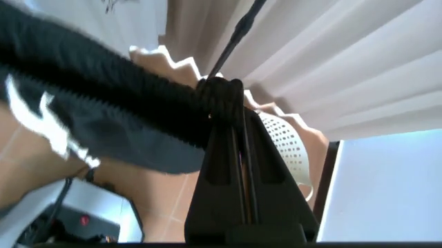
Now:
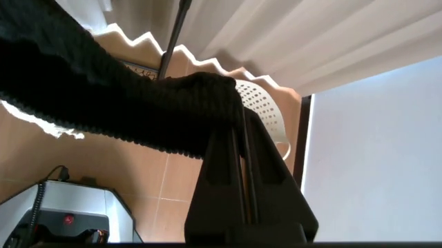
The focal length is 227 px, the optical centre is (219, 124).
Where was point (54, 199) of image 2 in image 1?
[76, 197]
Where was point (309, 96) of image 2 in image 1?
[337, 141]
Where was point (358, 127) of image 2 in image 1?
[388, 183]
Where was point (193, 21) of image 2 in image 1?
[234, 53]
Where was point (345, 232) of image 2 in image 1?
out of view
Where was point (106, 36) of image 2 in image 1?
[153, 56]
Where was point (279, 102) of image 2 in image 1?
[306, 143]
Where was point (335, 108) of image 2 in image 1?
[364, 158]
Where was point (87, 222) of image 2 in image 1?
[100, 227]
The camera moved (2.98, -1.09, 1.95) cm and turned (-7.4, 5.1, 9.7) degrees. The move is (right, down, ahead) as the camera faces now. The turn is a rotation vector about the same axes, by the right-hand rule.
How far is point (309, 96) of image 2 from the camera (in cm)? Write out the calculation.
Same point in image 1: (337, 141)
Lens distortion: small
Without the rotation = (337, 141) rotated by (7.4, -5.1, -9.7) degrees = (312, 94)
Parallax in x = 312 - 309 = 3 px, too small to triangulate
Depth by eye ≈ 153.5 cm
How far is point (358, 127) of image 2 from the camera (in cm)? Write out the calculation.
Same point in image 1: (388, 183)
Lens distortion: small
Without the rotation = (388, 183) rotated by (7.4, -5.1, -9.7) degrees = (361, 125)
Parallax in x = 361 - 358 = 3 px, too small to triangulate
Depth by eye ≈ 113.7 cm
